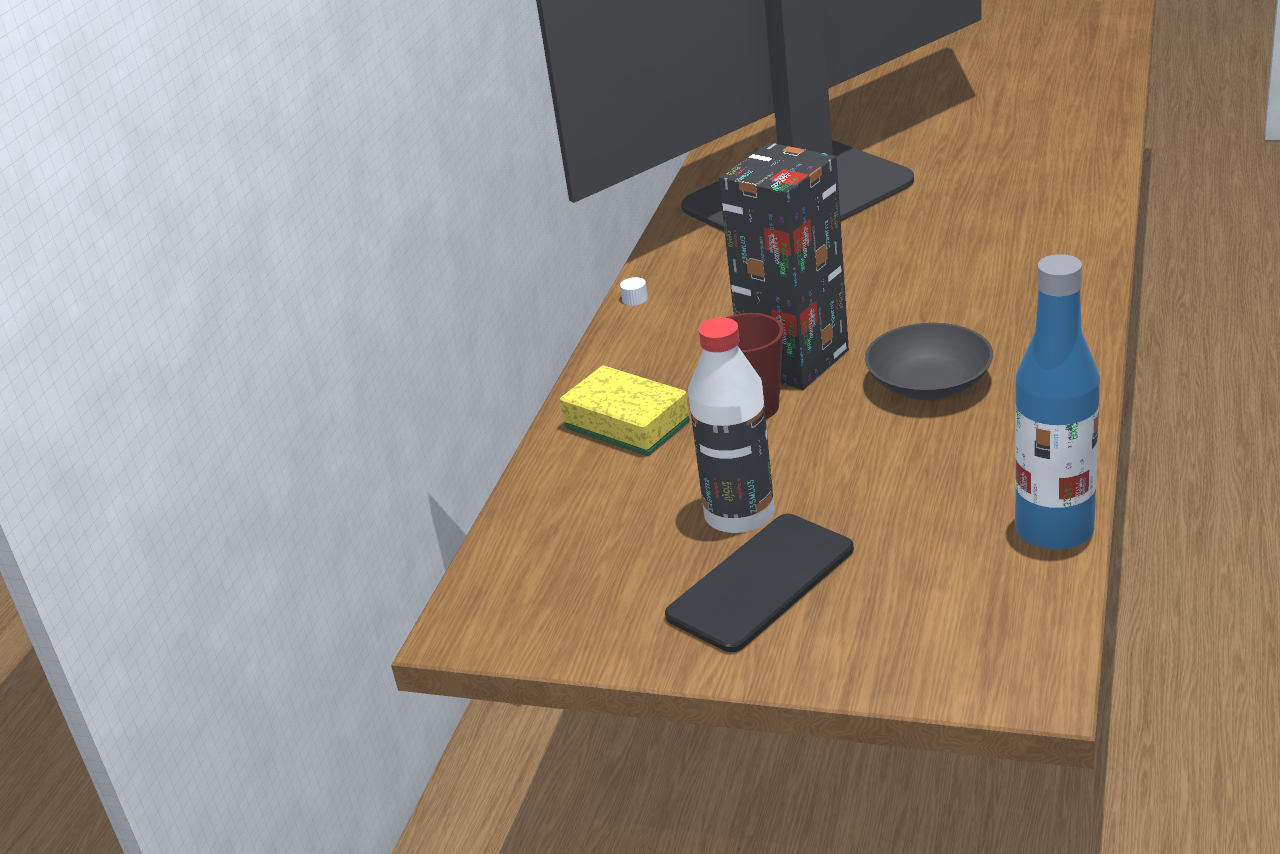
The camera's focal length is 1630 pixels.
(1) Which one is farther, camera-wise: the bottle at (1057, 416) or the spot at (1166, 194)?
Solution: Of the bottle at (1057, 416) and the spot at (1166, 194), the camera is farther from the spot at (1166, 194).
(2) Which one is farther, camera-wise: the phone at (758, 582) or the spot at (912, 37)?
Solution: Of the phone at (758, 582) and the spot at (912, 37), the camera is farther from the spot at (912, 37).
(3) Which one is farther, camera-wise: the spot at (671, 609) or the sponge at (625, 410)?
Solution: Of the spot at (671, 609) and the sponge at (625, 410), the camera is farther from the sponge at (625, 410).
